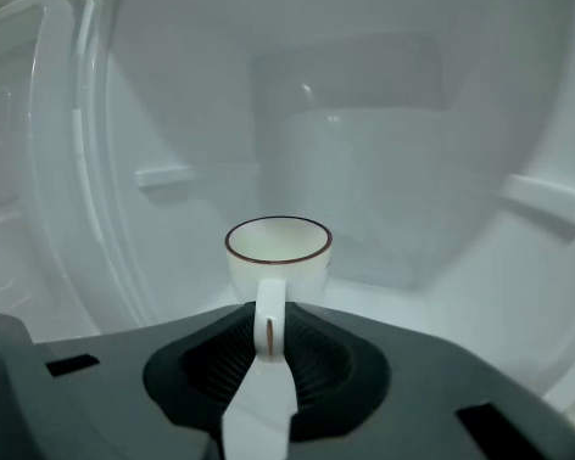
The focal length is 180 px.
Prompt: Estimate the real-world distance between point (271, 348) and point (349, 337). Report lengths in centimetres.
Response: 5.1 centimetres

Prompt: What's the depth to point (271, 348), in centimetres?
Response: 10.1 centimetres

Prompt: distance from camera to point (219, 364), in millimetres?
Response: 75 millimetres

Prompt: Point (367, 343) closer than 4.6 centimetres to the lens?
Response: No

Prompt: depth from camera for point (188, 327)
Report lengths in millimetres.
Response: 73 millimetres

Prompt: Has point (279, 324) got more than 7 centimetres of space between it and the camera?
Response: Yes

